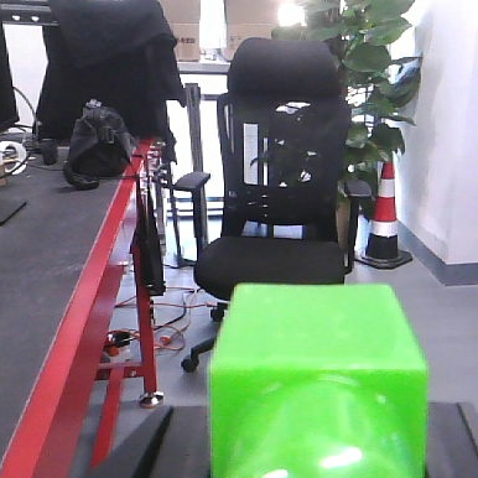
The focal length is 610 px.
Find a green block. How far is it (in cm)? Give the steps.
Pixel: (320, 374)
Edge pixels: (212, 439), (425, 439)
Apparent size = 425 − 212 = 213 px
Actual size ≈ 3.2 cm
Depth = focal length × actual size / apparent size = 610 × 3.2 / 213 = 9.2 cm
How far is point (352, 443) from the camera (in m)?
0.079
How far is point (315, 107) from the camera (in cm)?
214.4
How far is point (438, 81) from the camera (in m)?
2.689
